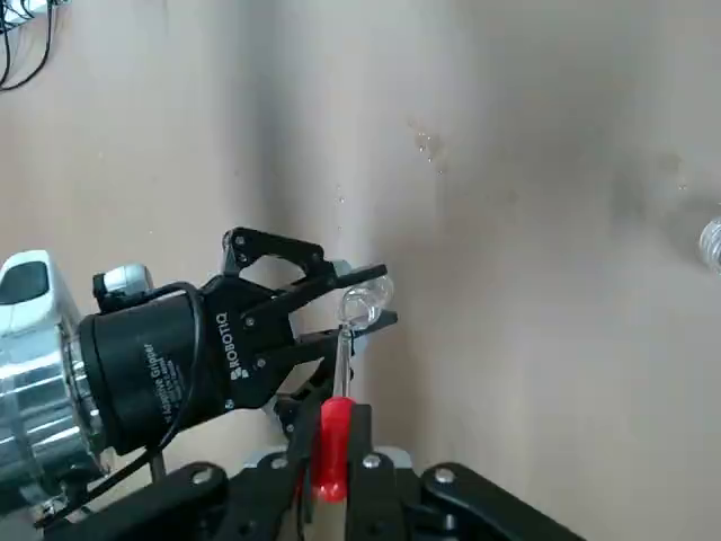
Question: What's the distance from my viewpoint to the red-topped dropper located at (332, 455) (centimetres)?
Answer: 13.1 cm

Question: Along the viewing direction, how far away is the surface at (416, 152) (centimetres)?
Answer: 46.6 cm

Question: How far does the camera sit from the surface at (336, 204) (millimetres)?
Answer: 533 mm

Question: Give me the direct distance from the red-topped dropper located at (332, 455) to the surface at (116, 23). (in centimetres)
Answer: 78.9 cm

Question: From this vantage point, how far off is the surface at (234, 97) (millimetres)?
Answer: 580 mm

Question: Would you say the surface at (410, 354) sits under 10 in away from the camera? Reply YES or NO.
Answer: NO

